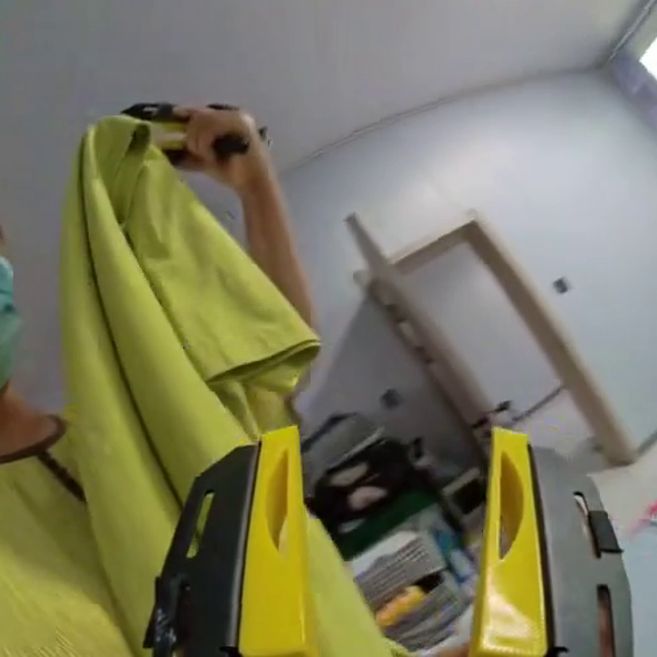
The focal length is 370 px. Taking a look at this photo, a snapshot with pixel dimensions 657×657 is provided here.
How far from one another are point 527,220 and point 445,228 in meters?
0.784

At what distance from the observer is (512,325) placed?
3.179 meters

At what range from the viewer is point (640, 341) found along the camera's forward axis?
2.615m

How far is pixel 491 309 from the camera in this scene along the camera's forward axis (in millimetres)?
3246

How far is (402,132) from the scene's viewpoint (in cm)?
357.3

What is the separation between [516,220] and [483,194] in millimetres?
396

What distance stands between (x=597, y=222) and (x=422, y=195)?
66.80 inches

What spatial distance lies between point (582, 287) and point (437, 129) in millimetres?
2096

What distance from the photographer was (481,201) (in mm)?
3262

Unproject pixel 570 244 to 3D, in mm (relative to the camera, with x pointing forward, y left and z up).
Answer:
(2989, -2142, 914)

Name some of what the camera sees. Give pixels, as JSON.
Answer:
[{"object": "green t-shirt", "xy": [169, 356]}]

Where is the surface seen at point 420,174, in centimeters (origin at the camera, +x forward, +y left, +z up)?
(343.3, -80.1, 150.6)

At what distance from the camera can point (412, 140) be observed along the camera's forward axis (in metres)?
3.535

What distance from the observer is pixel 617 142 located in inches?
122.81

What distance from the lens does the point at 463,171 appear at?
3360 millimetres
